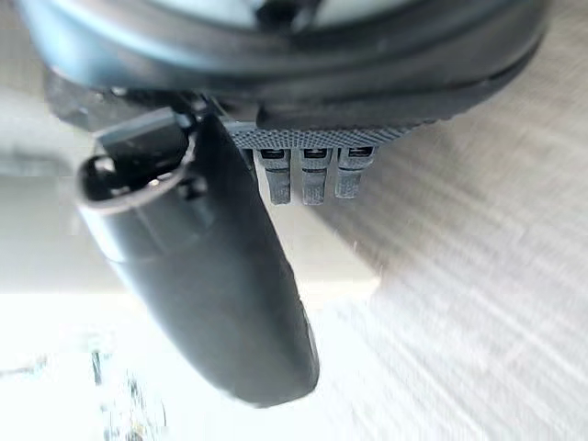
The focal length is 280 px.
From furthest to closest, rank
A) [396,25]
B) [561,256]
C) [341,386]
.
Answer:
[341,386] → [561,256] → [396,25]

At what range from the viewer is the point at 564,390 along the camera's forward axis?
18.91 inches

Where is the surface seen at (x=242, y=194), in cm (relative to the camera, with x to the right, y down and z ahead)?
(-1.3, -0.7, 6.1)

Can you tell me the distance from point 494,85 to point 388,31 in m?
0.035

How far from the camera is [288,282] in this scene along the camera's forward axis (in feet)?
0.251

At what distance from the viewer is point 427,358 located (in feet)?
2.104

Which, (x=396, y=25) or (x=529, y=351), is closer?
(x=396, y=25)

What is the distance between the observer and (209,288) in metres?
0.061

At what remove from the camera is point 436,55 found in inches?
1.99

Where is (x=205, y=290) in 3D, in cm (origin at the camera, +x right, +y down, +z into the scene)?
(-2.0, 1.4, 6.1)

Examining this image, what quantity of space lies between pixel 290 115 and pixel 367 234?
743 millimetres

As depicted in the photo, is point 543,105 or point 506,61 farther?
point 543,105

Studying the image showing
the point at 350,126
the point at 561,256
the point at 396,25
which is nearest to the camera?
the point at 396,25

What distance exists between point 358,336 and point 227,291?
784 millimetres

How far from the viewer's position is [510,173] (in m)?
0.566

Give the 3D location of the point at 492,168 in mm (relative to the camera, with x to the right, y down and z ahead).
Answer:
(408, -118, 587)

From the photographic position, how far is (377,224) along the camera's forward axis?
75.5 cm

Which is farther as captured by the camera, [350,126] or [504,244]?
[504,244]

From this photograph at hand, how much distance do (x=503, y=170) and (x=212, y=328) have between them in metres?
0.687

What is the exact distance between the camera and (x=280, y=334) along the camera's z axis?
74 millimetres

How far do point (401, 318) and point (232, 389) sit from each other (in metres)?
0.700

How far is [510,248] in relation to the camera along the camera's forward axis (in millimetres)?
556

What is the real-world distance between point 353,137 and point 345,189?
0.243 feet
